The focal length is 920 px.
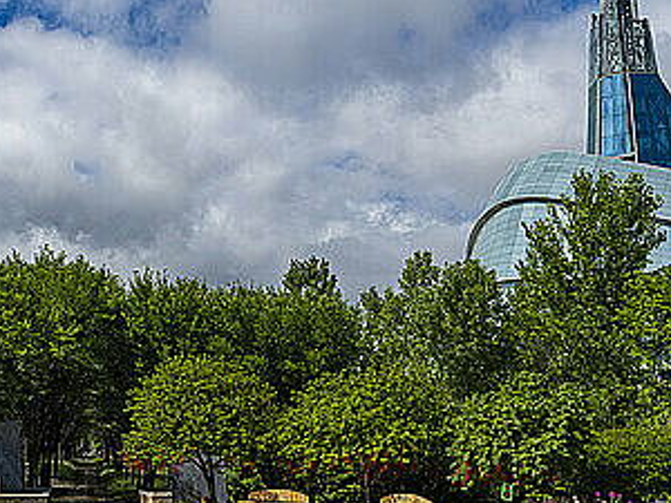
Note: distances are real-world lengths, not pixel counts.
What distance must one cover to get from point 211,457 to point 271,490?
2689mm

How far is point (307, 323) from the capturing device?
43.4 m

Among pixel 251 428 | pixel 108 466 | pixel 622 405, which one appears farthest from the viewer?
pixel 108 466

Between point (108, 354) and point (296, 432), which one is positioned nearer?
point (296, 432)

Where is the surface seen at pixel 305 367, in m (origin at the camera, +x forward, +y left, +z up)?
(42.01, 1.40, -5.35)

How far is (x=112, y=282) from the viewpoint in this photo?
139 feet

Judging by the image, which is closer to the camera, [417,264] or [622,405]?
[622,405]

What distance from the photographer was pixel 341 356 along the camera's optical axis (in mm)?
43949

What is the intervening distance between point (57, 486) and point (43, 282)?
1528 cm

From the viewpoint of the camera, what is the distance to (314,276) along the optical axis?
6385 centimetres

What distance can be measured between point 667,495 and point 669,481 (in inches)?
19.7

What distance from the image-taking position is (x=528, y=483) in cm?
2717

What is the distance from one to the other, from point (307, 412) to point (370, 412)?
2658 millimetres

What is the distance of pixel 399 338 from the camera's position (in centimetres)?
4726

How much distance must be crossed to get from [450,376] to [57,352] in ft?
63.2

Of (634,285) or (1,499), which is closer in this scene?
(1,499)

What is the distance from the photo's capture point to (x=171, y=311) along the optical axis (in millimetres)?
40498

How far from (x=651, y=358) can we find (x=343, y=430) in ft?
50.2

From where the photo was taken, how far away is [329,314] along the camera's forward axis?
44.8 m

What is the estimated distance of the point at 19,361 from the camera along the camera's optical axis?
114ft

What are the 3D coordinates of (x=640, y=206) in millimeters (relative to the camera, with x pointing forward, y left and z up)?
(44538, -14189, 2026)

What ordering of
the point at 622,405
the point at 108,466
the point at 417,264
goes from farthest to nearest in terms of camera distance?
1. the point at 108,466
2. the point at 417,264
3. the point at 622,405

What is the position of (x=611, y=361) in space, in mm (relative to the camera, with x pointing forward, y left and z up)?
(40892, -11927, -4805)
